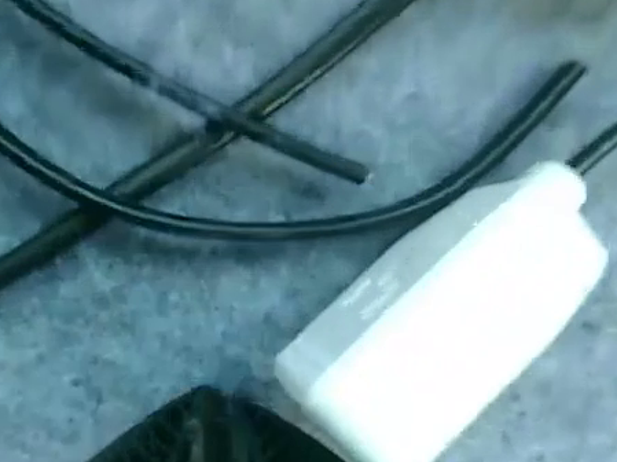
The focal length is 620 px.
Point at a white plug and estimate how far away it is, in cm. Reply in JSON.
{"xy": [399, 366], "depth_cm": 7.8}
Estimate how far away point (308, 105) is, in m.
0.107
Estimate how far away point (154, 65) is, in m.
0.104
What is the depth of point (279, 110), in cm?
10.7
